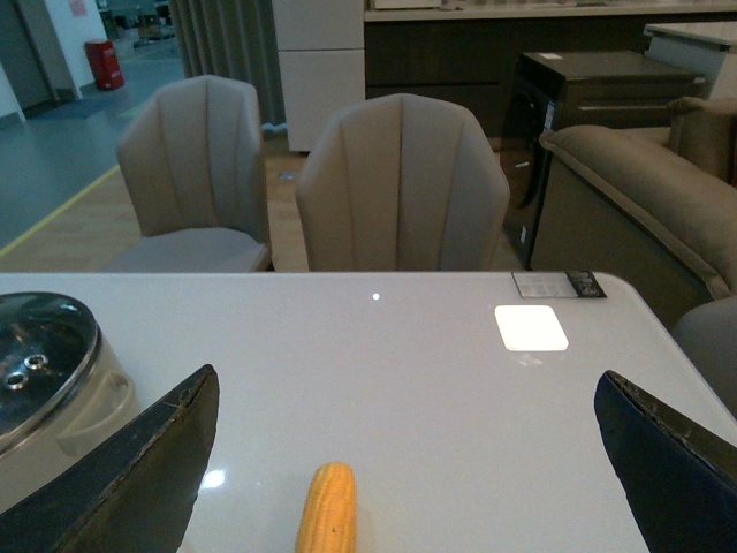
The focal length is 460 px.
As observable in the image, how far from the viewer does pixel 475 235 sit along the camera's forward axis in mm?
1047

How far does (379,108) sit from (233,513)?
843mm

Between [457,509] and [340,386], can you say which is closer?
[457,509]

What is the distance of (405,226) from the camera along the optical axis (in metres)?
1.113

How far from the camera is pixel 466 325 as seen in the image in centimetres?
68.4

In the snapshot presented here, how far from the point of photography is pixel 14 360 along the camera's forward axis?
18.34 inches

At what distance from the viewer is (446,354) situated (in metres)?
0.631

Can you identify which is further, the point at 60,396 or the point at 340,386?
the point at 340,386

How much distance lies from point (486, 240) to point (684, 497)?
38.99 inches

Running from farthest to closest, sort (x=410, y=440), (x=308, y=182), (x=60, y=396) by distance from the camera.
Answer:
(x=308, y=182) → (x=410, y=440) → (x=60, y=396)

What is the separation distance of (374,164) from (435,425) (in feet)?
2.211

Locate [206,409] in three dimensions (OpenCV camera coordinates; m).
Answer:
(-0.033, 0.026, 0.092)

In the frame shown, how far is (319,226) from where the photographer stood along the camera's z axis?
1.034 metres

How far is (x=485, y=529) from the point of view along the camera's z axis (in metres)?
0.420

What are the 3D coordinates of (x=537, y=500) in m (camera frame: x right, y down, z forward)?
(0.165, 0.214, 0.446)

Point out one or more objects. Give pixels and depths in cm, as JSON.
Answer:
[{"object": "corn", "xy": [328, 507], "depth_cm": 37.4}]

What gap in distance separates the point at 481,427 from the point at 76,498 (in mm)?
508

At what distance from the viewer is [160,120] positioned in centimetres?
132.9
